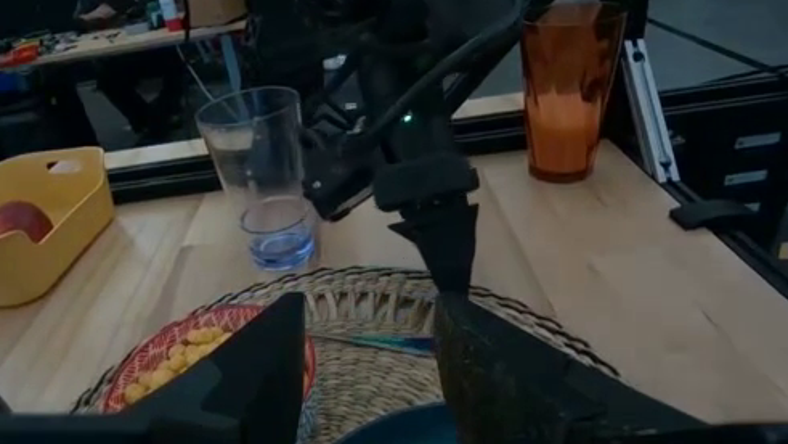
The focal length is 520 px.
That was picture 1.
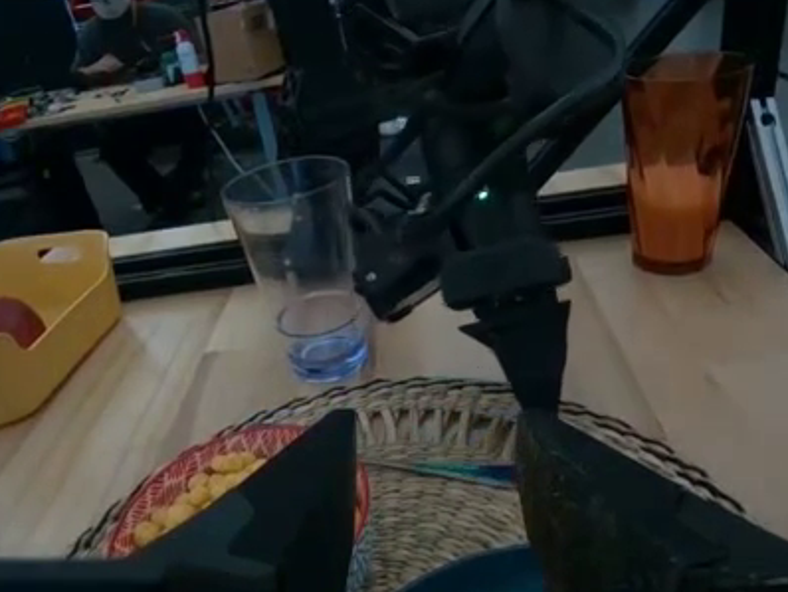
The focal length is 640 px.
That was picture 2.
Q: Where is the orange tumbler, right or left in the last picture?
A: Right.
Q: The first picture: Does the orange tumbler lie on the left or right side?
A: Right.
